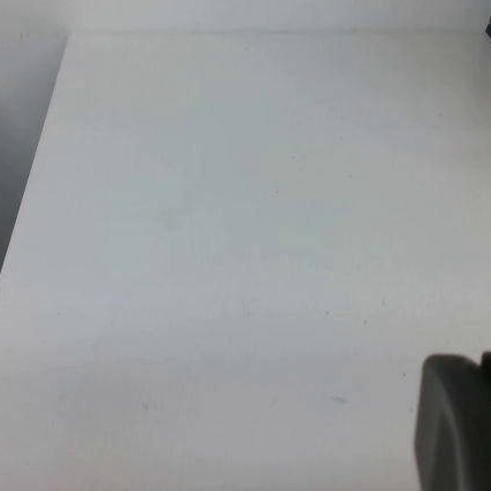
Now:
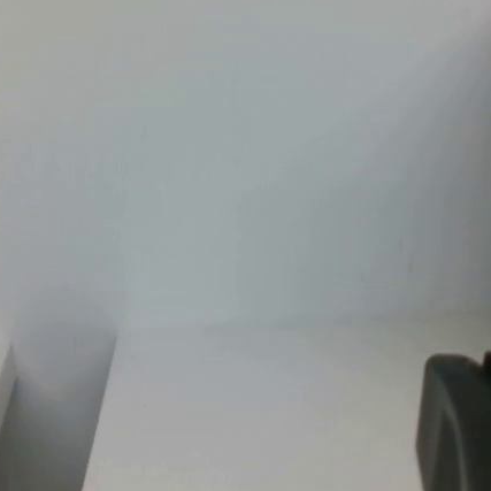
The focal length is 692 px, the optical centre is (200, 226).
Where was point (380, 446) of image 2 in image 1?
[341, 152]
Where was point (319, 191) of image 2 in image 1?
out of view
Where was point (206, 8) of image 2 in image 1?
out of view
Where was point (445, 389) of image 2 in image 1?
on the gripper
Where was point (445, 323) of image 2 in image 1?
[426, 40]
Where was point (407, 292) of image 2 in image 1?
[392, 2]
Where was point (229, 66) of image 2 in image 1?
out of view
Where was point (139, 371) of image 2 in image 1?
[92, 68]
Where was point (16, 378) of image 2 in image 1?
out of view
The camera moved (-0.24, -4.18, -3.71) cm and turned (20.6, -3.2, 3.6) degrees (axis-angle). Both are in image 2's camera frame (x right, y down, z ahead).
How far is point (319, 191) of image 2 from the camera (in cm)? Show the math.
In image 1: out of view, so can't triangulate
Estimated depth ≈ 57.8 cm
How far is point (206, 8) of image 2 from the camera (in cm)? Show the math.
In image 1: out of view, so can't triangulate
Estimated depth ≈ 52.2 cm
